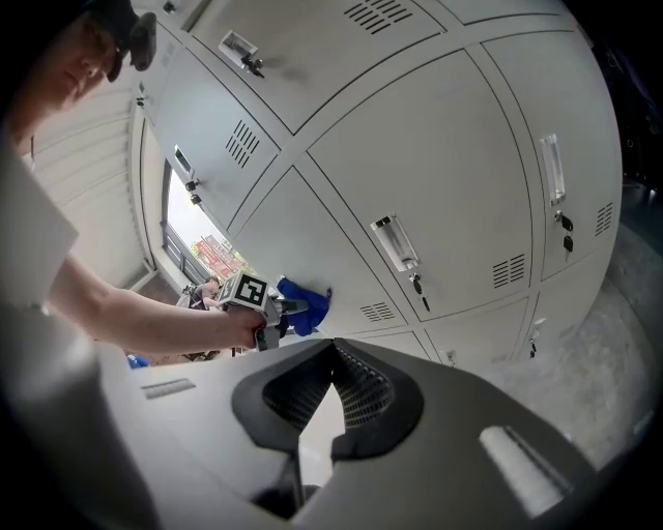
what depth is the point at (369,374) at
roughly 70 millimeters
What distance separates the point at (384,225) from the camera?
roughly 230 millimeters
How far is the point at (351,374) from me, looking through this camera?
roughly 82 millimeters
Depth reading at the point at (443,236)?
roughly 209 millimeters
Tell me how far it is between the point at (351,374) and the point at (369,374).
roughly 17 millimeters
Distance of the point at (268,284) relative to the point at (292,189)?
roughly 186 millimeters
